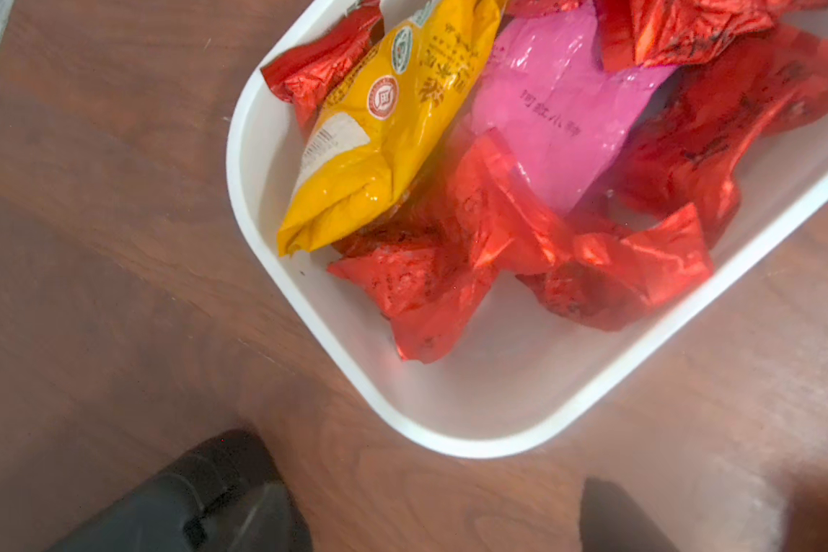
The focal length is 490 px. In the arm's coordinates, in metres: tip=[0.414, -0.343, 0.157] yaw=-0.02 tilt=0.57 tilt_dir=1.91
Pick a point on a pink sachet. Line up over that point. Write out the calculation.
Pink sachet: pixel (557, 110)
Spot straight below the gripper: (502, 356)
Gap right in the image ≈ 0.026 m
Gap up in the image ≈ 0.098 m
Image right, in the arm's axes = (cos(yaw), sin(yaw)) = (cos(-0.02), sin(-0.02)) = (1.000, -0.020)
Image up, in the arm's axes = (-sin(yaw), cos(yaw)) = (0.020, 1.000)
Move = gap right × image right + gap up × image up = 0.026 × (1.000, -0.020) + 0.098 × (0.020, 1.000) = (0.028, 0.097) m
Goal = tip + move = (0.414, -0.343) + (0.028, 0.097) = (0.442, -0.246) m
Distance to move = √(0.028² + 0.097²) = 0.101 m
Already lined up (within 0.02 m)? 0.101 ≥ 0.02, so no
